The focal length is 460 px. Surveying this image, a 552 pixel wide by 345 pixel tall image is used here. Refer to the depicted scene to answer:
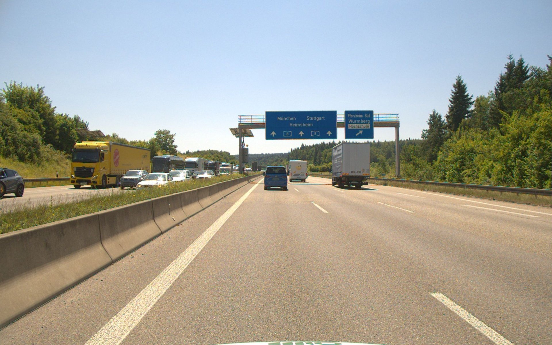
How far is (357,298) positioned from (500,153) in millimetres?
34519

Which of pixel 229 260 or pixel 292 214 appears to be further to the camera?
pixel 292 214

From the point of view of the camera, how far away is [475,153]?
44.6m

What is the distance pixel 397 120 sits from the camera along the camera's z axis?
60.6m

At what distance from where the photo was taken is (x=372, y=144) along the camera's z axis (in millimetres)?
40833

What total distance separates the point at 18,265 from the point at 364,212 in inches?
516

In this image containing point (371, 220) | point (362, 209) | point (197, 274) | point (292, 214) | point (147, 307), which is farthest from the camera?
point (362, 209)

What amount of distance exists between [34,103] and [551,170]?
57815 millimetres

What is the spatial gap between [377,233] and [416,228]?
1.55 m

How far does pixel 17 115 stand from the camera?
53886 millimetres

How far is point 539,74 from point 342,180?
48971 millimetres

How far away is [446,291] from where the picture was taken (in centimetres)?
585

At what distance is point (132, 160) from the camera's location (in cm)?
4858

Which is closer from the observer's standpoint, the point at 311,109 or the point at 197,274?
the point at 197,274

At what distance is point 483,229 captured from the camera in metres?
12.1

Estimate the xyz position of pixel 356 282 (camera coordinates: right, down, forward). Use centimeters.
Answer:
(102, 146, 629)

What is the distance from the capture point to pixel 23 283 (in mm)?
4994

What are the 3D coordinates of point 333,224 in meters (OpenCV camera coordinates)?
(1.48, 1.47, 12.93)

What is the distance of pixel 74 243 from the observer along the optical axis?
647 cm

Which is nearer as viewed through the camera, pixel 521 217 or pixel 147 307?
pixel 147 307

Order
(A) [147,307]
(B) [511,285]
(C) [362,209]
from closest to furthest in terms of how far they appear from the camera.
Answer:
(A) [147,307] → (B) [511,285] → (C) [362,209]

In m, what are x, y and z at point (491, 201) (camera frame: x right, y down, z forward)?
(10.59, 1.52, 23.34)

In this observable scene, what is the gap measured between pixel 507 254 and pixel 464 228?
3.75 meters
